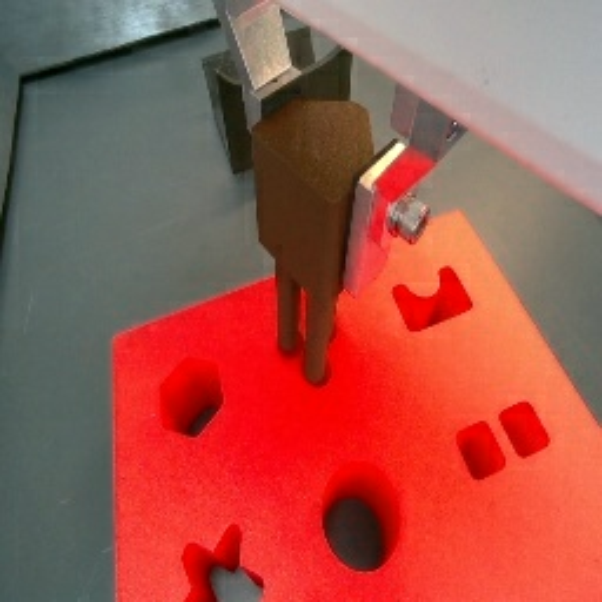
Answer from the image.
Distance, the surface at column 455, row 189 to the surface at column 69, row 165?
~373 mm
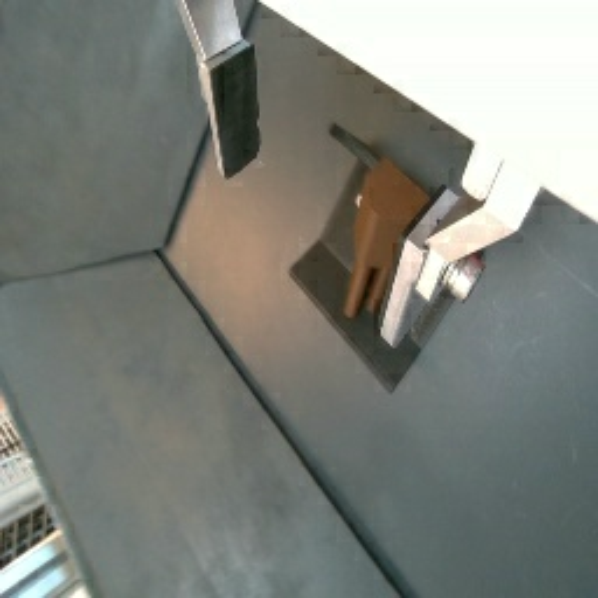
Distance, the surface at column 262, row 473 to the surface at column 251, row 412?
~49 mm
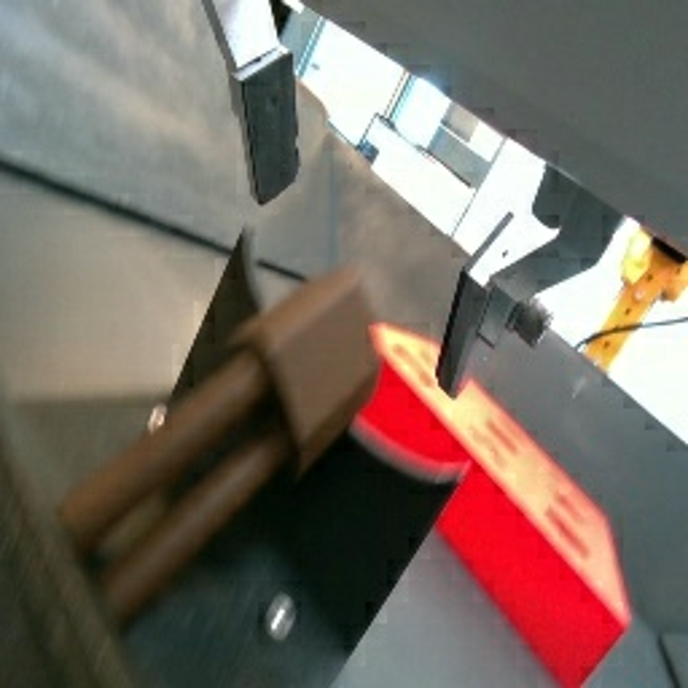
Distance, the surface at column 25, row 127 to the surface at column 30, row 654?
~261 mm
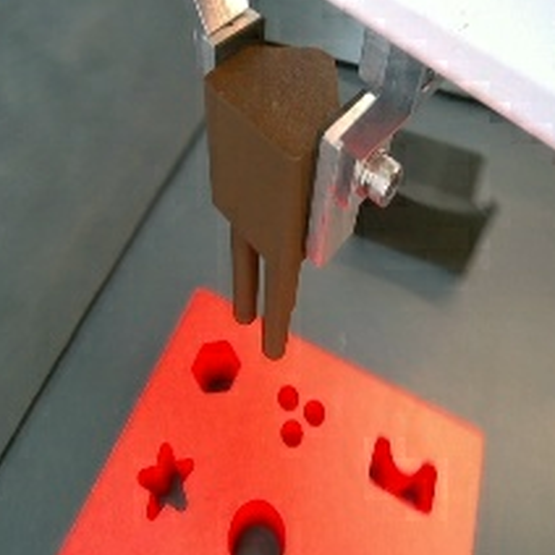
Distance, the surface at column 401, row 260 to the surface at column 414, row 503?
~192 mm
